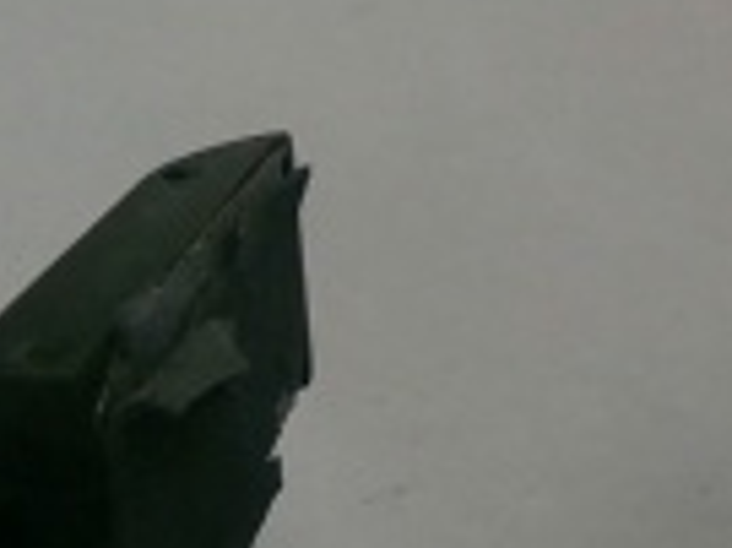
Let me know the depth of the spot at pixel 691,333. About 163 mm.
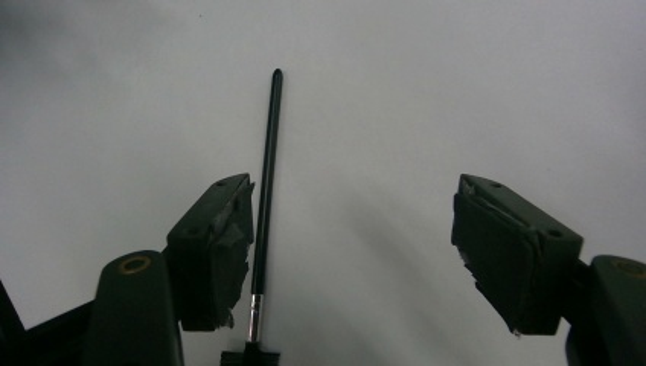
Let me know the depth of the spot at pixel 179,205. About 168 mm.
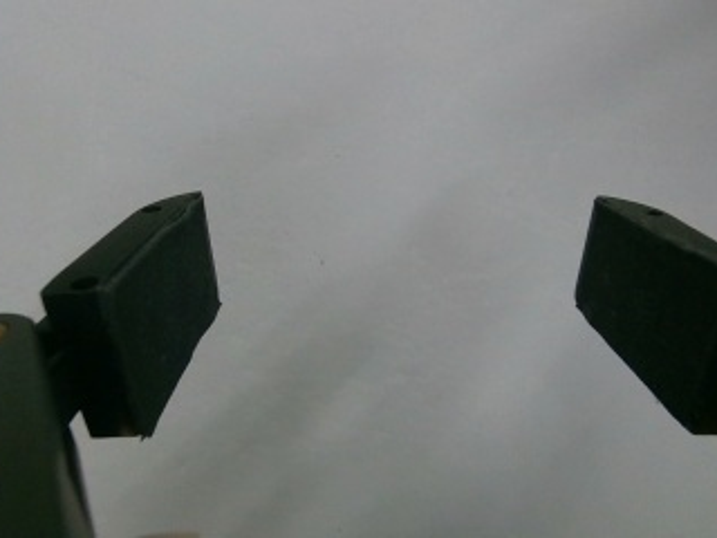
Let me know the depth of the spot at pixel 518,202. About 172 mm.
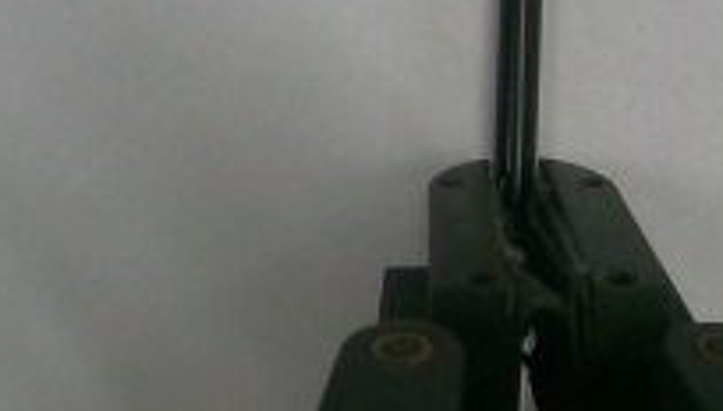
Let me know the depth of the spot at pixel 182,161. About 116 mm.
